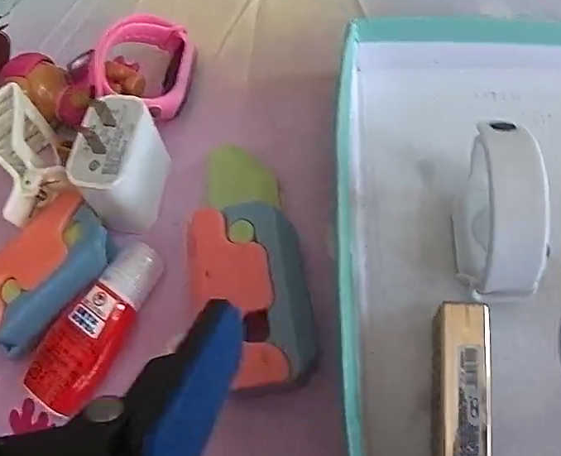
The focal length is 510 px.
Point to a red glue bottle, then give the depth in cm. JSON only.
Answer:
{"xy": [95, 330], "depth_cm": 17.8}

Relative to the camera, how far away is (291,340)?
167 mm

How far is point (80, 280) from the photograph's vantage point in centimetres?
19.2

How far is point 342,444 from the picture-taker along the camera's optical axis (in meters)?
0.164

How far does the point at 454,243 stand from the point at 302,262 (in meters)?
0.059

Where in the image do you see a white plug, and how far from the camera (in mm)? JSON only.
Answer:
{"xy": [120, 160], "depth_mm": 185}

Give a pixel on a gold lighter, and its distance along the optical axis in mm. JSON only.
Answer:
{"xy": [463, 421], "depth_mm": 140}

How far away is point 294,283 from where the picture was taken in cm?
18.0

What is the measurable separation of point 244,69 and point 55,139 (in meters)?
0.101

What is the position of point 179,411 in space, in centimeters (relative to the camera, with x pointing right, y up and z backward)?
(-1.8, -3.1, -8.2)

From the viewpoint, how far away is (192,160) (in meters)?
0.225

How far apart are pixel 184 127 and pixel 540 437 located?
198 millimetres

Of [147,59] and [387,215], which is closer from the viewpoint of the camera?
[387,215]

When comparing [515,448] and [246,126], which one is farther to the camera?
[246,126]

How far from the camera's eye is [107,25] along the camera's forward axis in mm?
273

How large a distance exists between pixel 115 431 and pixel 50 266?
134 mm

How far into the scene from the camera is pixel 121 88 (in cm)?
22.5

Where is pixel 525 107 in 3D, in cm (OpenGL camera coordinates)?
(11.3, 5.6, -21.1)

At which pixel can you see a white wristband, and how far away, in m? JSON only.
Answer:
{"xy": [505, 214], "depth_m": 0.143}

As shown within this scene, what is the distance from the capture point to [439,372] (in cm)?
15.3

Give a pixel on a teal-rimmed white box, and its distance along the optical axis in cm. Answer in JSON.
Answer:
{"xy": [349, 268], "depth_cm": 16.2}

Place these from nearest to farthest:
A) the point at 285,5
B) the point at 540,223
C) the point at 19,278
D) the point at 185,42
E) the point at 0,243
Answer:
the point at 540,223 < the point at 19,278 < the point at 0,243 < the point at 185,42 < the point at 285,5
